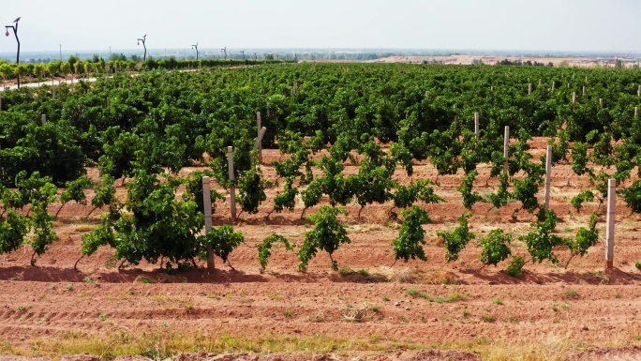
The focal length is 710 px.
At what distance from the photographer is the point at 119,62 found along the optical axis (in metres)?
67.3

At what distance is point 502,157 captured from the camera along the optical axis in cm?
1647

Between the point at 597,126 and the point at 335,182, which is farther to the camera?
the point at 597,126

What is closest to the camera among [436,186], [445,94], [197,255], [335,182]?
[197,255]

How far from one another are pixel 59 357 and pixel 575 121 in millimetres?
20023

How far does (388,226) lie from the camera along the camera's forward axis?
14156 millimetres

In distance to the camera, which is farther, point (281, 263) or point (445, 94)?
point (445, 94)

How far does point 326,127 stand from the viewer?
2458 cm

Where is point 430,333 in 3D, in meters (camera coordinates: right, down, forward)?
(1.34, 1.86, 8.69)

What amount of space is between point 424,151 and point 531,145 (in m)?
6.76

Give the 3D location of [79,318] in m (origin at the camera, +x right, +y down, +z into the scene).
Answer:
(-3.06, 1.75, 9.08)

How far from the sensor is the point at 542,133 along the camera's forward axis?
24.8 meters

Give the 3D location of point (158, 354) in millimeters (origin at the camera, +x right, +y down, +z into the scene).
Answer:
(-1756, 1893, 7766)

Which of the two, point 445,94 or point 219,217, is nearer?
point 219,217

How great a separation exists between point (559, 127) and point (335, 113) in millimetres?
7778

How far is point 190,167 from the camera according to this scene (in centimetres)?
2041

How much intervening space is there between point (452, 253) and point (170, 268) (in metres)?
4.50

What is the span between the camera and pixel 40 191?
13141mm

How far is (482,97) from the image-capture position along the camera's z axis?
1218 inches

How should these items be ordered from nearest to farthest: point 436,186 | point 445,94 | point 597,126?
point 436,186, point 597,126, point 445,94

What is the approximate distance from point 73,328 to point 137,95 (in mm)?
21497

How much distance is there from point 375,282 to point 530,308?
98.0 inches

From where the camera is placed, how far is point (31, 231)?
13695 millimetres
